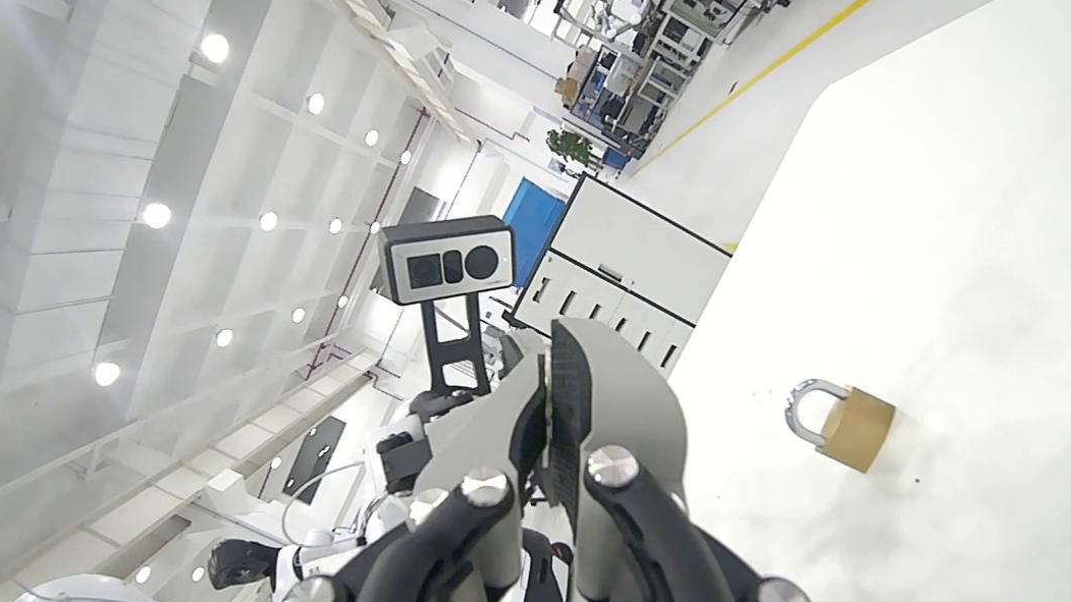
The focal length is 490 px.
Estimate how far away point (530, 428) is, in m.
0.109
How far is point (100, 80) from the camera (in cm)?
258.5
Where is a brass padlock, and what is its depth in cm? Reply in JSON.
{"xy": [847, 429], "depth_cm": 27.8}
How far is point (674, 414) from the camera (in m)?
0.100
